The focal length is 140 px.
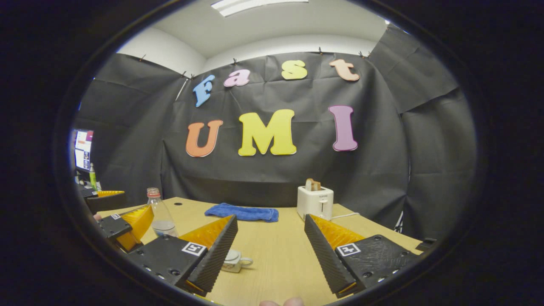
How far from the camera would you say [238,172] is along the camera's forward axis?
783mm

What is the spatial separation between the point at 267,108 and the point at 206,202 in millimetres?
807

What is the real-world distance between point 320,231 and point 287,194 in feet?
2.133

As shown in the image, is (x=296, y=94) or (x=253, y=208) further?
(x=296, y=94)

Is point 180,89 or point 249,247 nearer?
point 249,247

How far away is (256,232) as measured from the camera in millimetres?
441

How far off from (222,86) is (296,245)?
1.272 metres

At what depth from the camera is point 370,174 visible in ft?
1.989

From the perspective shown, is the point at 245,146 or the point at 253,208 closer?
the point at 253,208

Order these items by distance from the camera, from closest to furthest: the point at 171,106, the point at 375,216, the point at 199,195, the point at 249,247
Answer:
the point at 249,247 < the point at 375,216 < the point at 199,195 < the point at 171,106

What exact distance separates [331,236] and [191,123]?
1.172 metres

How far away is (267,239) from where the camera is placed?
384 mm

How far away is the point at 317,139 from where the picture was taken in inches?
27.75

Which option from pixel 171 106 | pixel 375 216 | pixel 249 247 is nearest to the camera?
pixel 249 247

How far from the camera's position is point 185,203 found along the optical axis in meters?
0.690

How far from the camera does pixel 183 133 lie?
2.996 feet

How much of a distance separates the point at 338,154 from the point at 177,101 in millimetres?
1525

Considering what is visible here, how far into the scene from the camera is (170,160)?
0.883m

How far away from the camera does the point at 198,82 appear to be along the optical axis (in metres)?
1.038

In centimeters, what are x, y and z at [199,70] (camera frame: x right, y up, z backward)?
(-96.4, 127.4, -121.4)

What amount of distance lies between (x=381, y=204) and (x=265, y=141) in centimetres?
83.8

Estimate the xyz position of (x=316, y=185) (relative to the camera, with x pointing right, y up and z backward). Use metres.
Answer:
(0.192, -0.147, -0.577)

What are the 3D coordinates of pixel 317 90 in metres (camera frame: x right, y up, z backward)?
(0.286, 0.488, -0.751)
